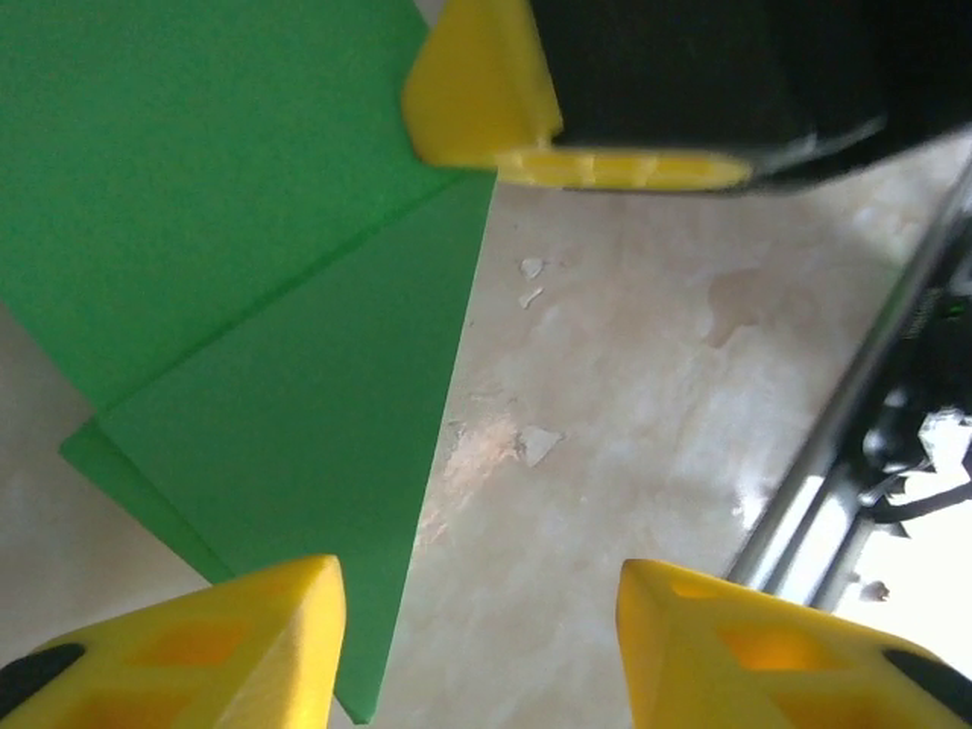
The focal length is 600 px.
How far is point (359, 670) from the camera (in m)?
0.133
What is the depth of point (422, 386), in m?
0.130
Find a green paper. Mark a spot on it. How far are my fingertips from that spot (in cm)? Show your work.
Where the fingertips would meet: at (481, 587), depth ~ 9.4 cm
Green paper: at (255, 298), depth ~ 12.2 cm
Forward = object depth - fingertip depth = 12.2 - 9.4 = 2.8 cm
Right of the fingertips ~ -4.6 cm
Down from the fingertips ~ -4.9 cm
Straight-line distance = sqrt(forward**2 + right**2 + down**2) = sqrt(2.8**2 + (-4.6)**2 + (-4.9)**2) = 7.3 cm
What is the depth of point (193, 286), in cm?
11.9
